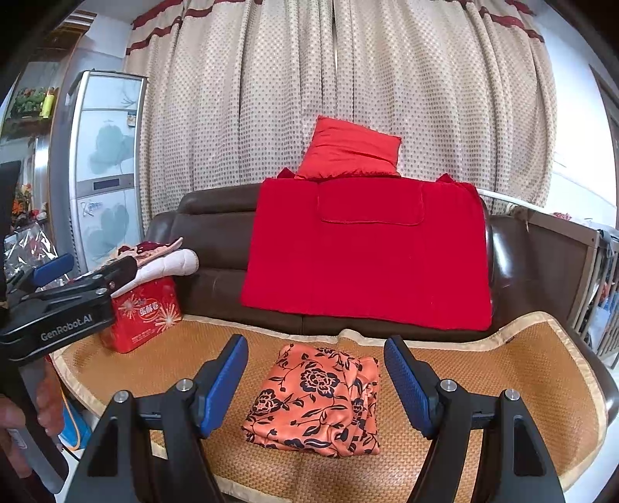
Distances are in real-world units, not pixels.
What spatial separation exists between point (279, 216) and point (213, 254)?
0.958 feet

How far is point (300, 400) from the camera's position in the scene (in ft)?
1.191

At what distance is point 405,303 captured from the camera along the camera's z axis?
2.282ft

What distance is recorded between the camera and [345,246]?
77.9 cm

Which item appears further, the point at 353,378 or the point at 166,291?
the point at 166,291

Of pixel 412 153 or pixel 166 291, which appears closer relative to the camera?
pixel 166 291

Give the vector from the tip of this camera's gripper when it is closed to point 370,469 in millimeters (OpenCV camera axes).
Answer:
(94, 286, 144)

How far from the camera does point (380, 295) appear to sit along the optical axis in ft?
2.372

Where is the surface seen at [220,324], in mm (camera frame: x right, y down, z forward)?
(-305, 184, 747)

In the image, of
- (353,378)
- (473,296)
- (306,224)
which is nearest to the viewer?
(353,378)

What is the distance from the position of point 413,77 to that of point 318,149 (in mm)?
629

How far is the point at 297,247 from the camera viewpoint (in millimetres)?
805

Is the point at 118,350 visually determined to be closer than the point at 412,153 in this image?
Yes

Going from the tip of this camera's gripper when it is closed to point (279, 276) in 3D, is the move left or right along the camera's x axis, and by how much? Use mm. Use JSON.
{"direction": "left", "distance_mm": 109}

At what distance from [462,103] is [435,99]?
0.143m

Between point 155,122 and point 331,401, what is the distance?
5.045 feet

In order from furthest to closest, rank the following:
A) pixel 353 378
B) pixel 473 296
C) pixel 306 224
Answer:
pixel 306 224 > pixel 473 296 > pixel 353 378

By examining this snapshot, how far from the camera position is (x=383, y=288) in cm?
72.6

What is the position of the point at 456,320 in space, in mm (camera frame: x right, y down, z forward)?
(458, 161, 641)

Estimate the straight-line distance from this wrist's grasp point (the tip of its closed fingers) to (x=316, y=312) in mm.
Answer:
622

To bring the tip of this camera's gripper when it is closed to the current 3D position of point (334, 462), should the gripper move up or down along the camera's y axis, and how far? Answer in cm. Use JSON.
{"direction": "down", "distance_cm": 27.6}

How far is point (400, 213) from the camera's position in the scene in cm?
75.2

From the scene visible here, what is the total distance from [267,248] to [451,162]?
0.873m

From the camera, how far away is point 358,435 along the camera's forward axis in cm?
30.8

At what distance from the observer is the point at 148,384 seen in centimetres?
42.9

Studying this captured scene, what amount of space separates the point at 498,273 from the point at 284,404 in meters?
0.821

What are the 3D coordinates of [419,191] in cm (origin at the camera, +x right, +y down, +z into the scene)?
(37.8, -27.5, 74.7)
